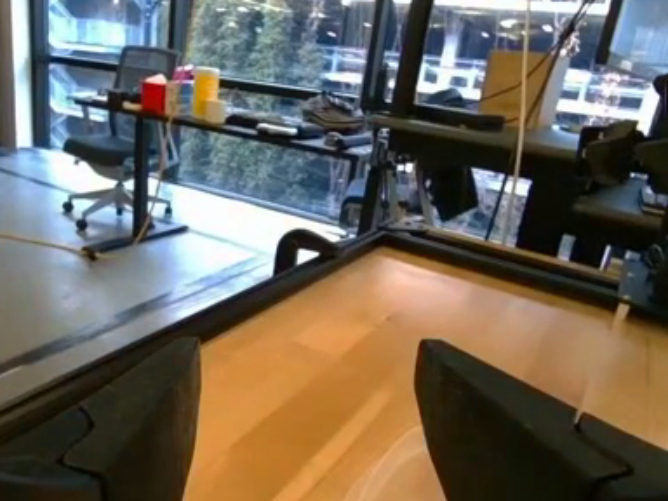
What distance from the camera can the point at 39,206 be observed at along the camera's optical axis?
9.961 ft

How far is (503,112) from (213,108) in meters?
1.312

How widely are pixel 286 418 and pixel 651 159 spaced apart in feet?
1.361

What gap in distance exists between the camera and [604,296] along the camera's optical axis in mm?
714

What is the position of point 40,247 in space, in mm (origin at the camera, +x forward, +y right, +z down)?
(2527, -1399, -15)

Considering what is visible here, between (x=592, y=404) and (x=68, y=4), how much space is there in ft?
13.994

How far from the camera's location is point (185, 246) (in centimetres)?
283.4

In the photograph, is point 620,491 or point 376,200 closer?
point 620,491

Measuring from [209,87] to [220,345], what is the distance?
1.899 meters

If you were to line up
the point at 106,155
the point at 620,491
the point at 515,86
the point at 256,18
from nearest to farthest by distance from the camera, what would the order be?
the point at 620,491 → the point at 515,86 → the point at 106,155 → the point at 256,18

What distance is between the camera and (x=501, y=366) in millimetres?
533

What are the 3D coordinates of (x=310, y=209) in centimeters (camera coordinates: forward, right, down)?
(356.5, -16.1, -25.6)

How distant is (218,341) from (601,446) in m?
0.435

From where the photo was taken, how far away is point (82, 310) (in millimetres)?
2045

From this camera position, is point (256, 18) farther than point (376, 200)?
Yes

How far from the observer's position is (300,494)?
1.071 feet

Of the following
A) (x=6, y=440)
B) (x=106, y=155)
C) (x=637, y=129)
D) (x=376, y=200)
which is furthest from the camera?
(x=106, y=155)

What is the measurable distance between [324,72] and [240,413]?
3.250m

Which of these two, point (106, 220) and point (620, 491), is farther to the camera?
point (106, 220)

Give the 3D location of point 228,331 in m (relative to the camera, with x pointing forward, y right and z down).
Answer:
(0.501, -0.096, 0.073)

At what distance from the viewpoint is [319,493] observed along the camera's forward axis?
33.2 centimetres

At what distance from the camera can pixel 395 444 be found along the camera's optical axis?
390 mm

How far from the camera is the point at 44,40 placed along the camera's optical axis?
3780 mm
